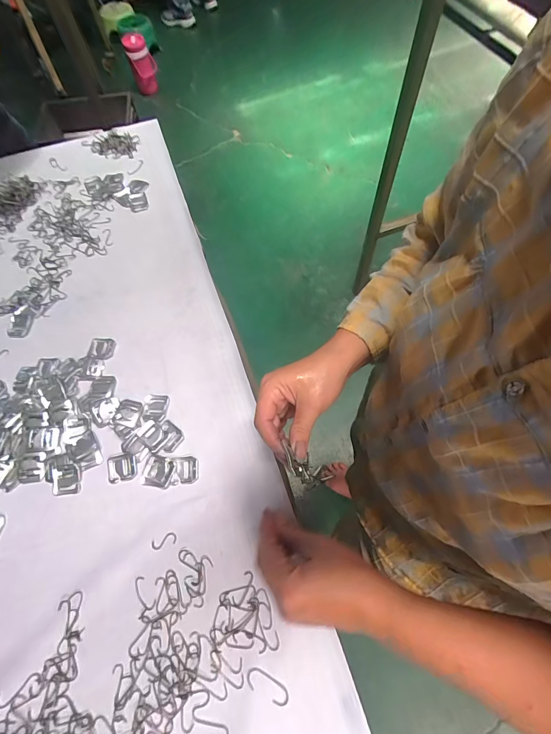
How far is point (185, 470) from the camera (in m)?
0.41
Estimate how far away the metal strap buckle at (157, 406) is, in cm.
44.8
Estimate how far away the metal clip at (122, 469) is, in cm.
42.0
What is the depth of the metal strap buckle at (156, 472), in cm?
41.2
